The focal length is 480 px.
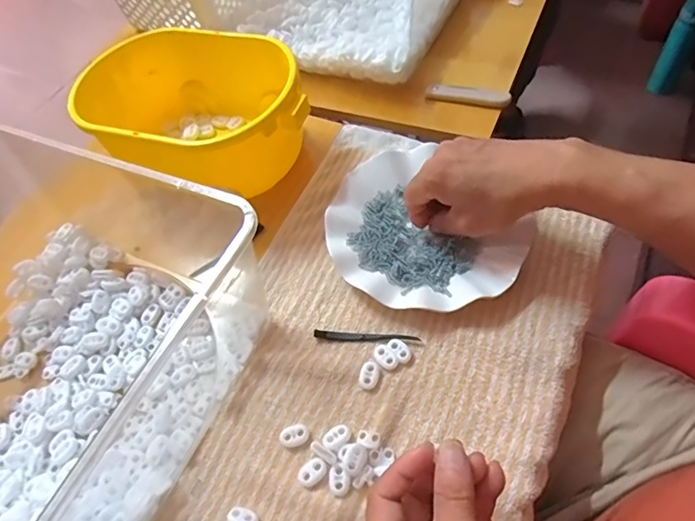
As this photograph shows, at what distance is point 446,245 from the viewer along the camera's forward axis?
44.2 cm

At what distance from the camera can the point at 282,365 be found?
40.8 cm

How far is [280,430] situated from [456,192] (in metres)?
0.234

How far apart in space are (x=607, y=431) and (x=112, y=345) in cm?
43.3

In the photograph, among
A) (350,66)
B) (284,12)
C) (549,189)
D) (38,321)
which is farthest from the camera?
(284,12)

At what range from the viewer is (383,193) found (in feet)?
1.605

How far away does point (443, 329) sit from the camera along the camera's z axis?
409mm

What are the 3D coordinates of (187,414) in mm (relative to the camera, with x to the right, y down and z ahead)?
(-131, 126, 394)

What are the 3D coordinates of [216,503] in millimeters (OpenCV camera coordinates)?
(-97, 182, 360)

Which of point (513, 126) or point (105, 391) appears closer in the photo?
point (105, 391)

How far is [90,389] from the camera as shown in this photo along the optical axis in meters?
0.415

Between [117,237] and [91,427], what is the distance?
197 millimetres

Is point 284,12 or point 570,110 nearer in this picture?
point 284,12

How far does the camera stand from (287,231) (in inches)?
19.24

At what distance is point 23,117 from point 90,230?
5.539 ft

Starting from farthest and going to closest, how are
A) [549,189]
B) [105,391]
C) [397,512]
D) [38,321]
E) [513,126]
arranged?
[513,126], [38,321], [105,391], [549,189], [397,512]

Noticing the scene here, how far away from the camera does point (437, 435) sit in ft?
1.193

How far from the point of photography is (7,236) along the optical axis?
606 millimetres

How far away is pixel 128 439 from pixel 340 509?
7.12 inches

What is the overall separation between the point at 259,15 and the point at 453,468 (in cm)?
60.1

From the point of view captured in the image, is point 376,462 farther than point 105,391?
No

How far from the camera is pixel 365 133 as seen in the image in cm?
55.0

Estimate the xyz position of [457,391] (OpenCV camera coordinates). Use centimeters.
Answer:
(8.7, 10.3, 38.0)
